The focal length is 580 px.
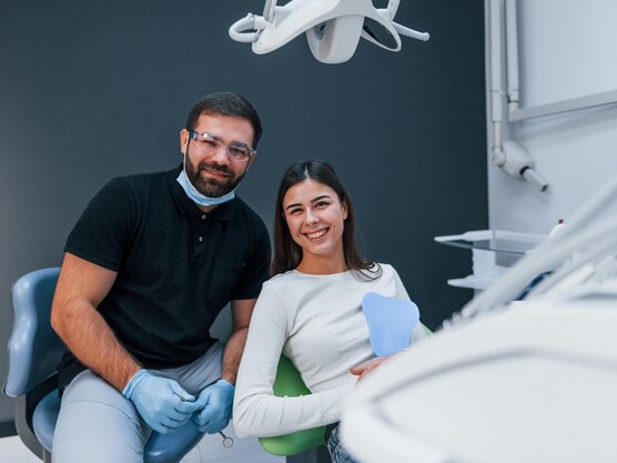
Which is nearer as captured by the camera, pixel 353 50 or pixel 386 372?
pixel 386 372

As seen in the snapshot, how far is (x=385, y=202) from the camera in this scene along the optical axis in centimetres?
306

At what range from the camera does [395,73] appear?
3.07 m

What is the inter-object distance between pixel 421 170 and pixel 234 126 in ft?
5.39

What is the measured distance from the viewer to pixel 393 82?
10.1 feet

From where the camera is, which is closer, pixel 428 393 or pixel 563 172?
pixel 428 393

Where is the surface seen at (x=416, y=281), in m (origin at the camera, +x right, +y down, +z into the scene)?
(0.59, 0.27, 3.15)

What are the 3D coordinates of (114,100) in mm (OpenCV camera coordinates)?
(-864, -584, 2583)

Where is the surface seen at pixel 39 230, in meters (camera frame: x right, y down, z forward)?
(-1.16, 0.00, 2.50)

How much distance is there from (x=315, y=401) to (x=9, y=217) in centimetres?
176

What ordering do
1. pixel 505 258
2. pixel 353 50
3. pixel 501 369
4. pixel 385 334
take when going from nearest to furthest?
pixel 501 369, pixel 353 50, pixel 385 334, pixel 505 258

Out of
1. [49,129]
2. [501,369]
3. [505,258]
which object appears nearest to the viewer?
[501,369]

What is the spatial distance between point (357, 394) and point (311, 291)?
1211 mm

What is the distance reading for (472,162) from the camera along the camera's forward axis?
325 centimetres

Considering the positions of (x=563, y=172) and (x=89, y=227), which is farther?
(x=563, y=172)

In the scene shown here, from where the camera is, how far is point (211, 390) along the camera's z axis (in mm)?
1564

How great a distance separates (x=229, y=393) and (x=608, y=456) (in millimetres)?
1444

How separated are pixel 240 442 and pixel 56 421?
3.38 feet

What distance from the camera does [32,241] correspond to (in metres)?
2.49

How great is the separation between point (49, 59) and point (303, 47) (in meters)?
1.18

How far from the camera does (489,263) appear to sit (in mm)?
2866

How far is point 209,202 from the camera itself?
1727mm

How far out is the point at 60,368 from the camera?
5.52ft
